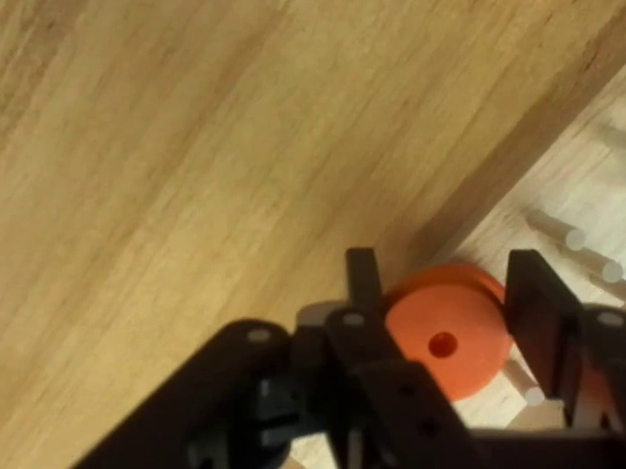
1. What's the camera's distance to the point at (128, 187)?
About 19.6 centimeters.
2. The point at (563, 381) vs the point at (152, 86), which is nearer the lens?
The point at (563, 381).
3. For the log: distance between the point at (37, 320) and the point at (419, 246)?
About 12.4 centimeters.
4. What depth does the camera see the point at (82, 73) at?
About 18.9 centimeters.
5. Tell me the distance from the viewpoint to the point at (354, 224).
About 20.2 centimeters.
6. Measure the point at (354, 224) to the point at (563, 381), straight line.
About 8.6 centimeters.
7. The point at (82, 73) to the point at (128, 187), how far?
About 3.6 centimeters.
